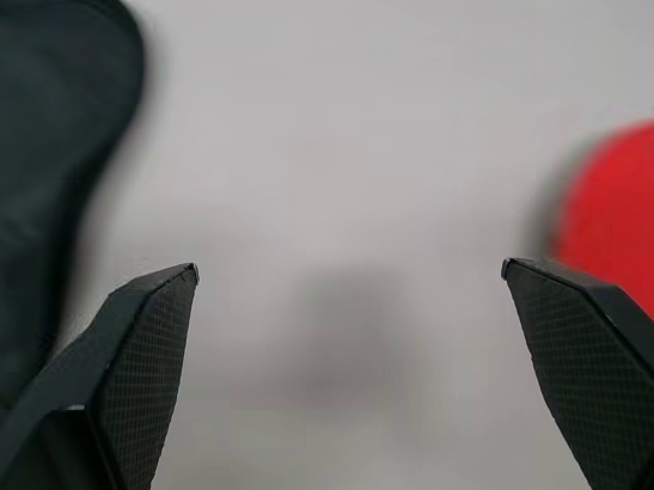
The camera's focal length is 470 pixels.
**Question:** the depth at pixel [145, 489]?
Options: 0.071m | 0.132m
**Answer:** 0.071m

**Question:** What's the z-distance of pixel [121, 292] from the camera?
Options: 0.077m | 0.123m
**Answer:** 0.077m

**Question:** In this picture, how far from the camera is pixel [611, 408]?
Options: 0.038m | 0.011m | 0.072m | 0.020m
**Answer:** 0.072m

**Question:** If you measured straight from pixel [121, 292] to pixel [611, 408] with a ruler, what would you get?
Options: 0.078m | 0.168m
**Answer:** 0.078m

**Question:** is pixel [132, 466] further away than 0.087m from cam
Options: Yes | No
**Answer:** No

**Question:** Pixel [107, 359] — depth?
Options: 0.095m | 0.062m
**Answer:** 0.062m

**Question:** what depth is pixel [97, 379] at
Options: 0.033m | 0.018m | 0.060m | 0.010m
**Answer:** 0.060m

